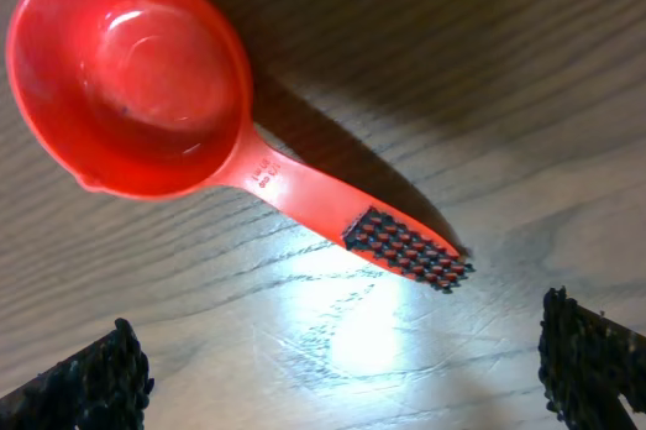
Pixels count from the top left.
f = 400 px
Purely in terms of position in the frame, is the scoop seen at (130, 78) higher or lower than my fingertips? Higher
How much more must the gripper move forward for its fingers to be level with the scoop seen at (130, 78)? 0.067m
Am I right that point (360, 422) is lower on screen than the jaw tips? Yes
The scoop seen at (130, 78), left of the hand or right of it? Left
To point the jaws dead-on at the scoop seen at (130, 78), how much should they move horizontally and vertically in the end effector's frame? Left by 0.067m, up by 0.054m
